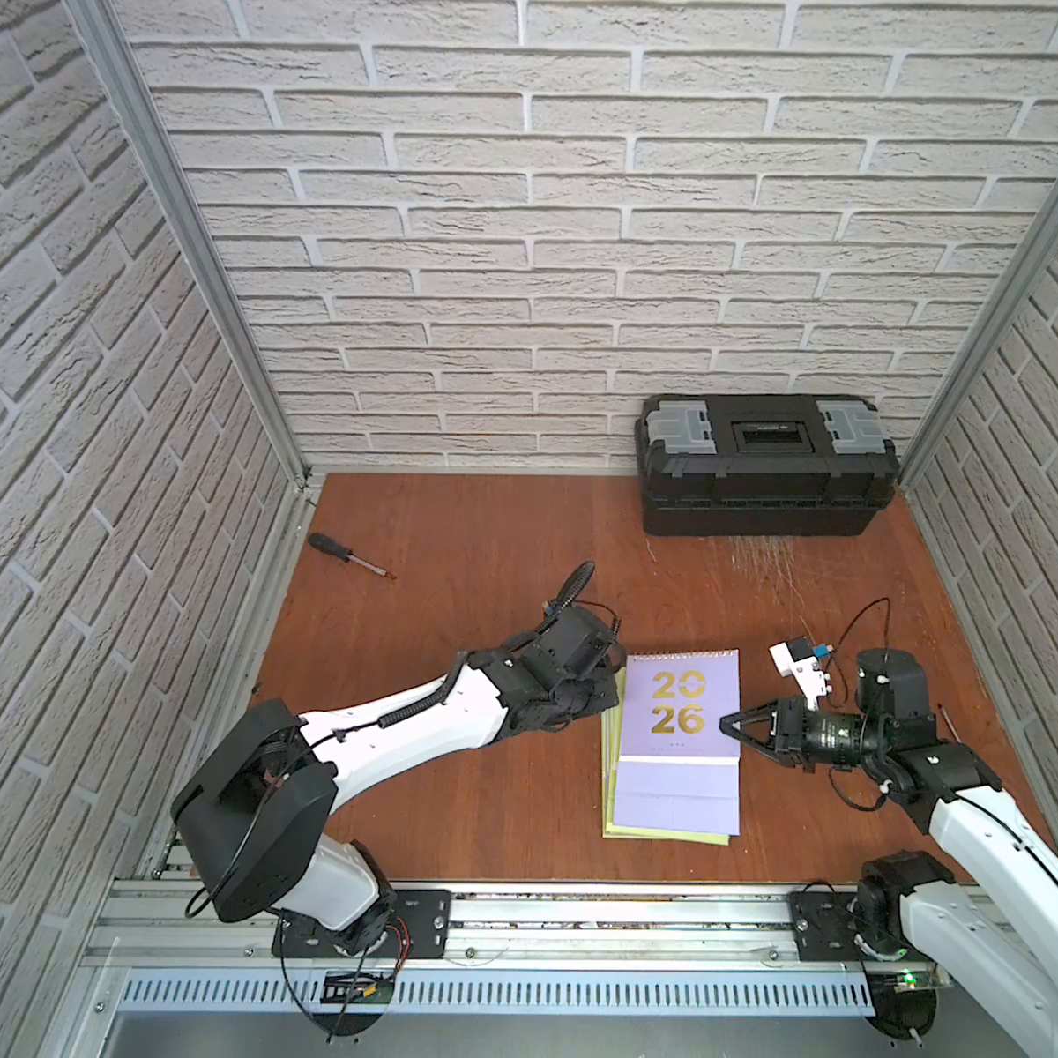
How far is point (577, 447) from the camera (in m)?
1.235
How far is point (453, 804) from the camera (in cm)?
84.8
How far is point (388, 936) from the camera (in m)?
0.737
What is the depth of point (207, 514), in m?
0.967
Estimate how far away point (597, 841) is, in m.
0.822
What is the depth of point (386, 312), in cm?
102.4
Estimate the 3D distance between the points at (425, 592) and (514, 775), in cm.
34.2
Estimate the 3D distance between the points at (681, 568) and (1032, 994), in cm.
68.6
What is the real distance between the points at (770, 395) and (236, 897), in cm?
105.5
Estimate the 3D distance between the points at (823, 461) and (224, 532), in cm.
96.0
